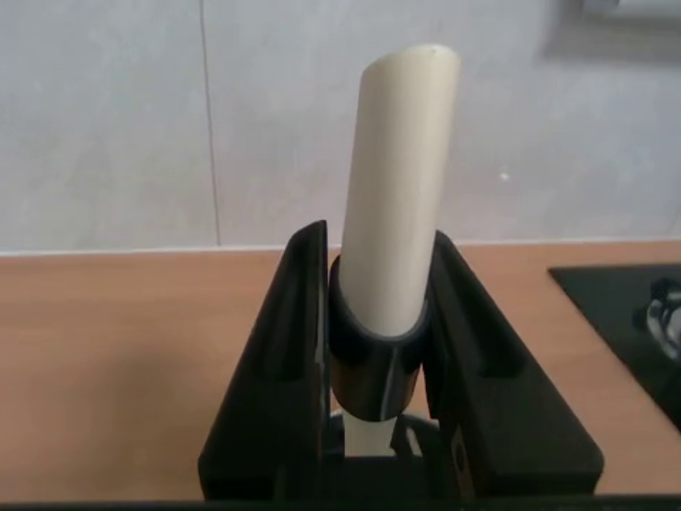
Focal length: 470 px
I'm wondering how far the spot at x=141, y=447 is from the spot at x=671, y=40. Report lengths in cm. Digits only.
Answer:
78.6
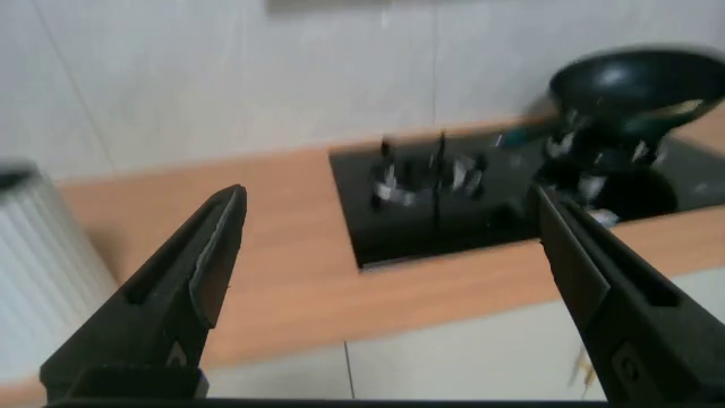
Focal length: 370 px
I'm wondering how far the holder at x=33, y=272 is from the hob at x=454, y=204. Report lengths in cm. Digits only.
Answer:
57.5
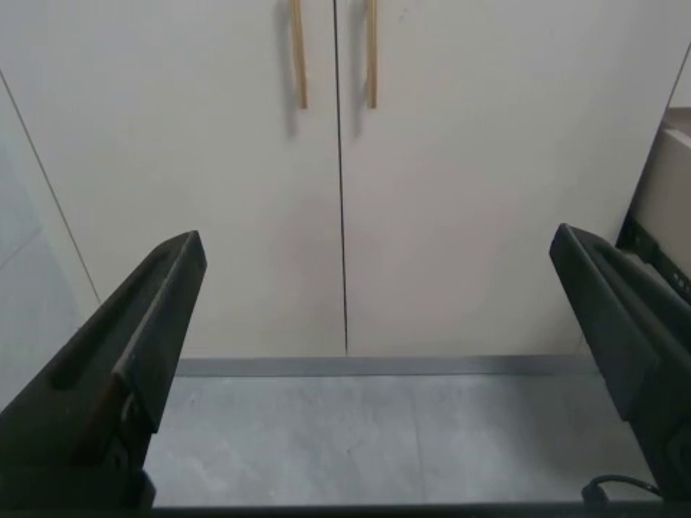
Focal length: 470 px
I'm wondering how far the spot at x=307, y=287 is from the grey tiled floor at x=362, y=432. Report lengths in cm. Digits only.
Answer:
31.4
